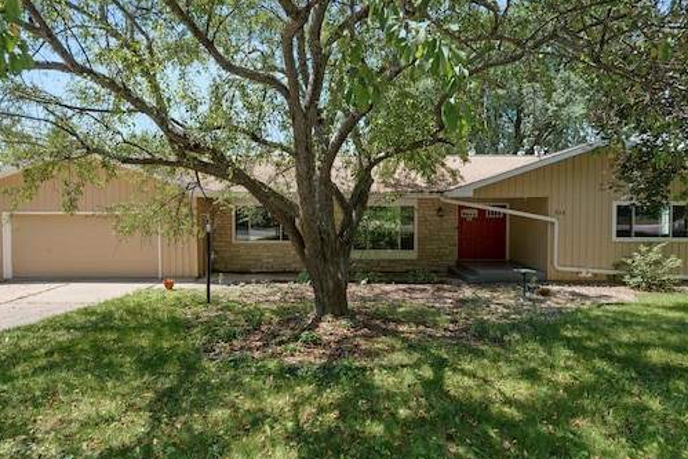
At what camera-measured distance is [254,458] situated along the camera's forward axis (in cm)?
340

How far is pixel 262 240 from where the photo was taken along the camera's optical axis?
13295 millimetres

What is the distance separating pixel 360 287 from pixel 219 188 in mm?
4889

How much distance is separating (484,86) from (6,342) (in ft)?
27.4

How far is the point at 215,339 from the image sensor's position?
660 cm

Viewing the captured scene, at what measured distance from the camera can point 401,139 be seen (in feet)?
22.8

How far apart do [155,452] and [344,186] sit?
9.11 meters

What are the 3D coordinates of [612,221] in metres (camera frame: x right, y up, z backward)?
(7.13, 0.23, -12.03)

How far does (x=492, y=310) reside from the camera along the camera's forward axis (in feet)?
28.1

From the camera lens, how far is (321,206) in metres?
6.99

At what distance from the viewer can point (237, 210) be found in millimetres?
12694

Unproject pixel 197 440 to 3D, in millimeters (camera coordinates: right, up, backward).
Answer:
(-1188, -1711, -3680)

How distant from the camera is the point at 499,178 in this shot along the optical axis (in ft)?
37.4

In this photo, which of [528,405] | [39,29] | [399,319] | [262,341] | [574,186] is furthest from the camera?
[574,186]

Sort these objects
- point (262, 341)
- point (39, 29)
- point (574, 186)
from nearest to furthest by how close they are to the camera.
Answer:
point (39, 29), point (262, 341), point (574, 186)

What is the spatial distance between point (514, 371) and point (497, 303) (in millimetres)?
4130

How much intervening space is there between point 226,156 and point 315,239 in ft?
5.87

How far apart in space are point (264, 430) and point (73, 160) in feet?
18.6

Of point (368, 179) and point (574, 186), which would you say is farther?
point (574, 186)

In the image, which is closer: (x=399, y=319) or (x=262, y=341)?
(x=262, y=341)

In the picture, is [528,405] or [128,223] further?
[128,223]

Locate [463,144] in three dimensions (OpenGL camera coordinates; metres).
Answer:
(2.18, 1.56, -8.22)

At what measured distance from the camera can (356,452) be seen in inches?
137
